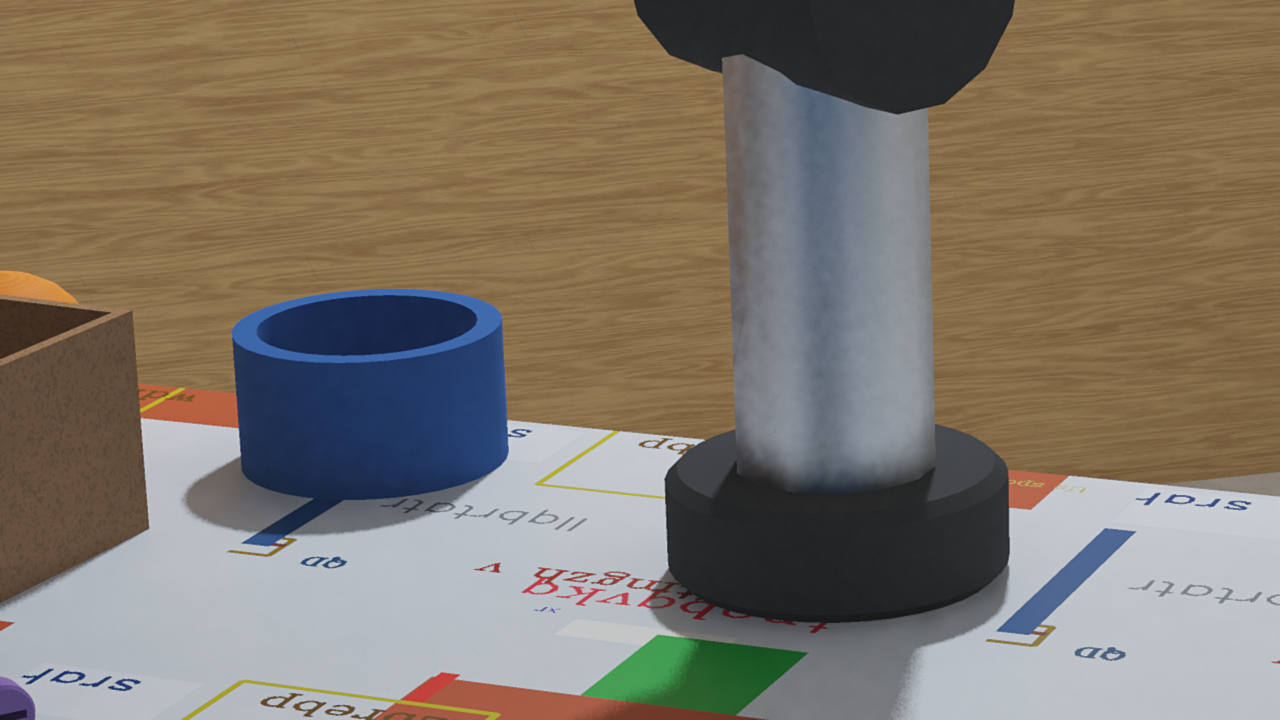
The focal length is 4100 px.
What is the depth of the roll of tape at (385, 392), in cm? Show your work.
True span ≈ 9.1 cm
Edges: (237, 404), (505, 384)
Span in pixels = √((505 − 237)² + (404 − 384)²) = 269 px
Depth = focal length × true span / span in pixels = 4100 × 9.1 / 269 = 138.7 cm
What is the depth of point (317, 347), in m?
1.443
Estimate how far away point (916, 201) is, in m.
1.239
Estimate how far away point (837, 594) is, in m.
1.235
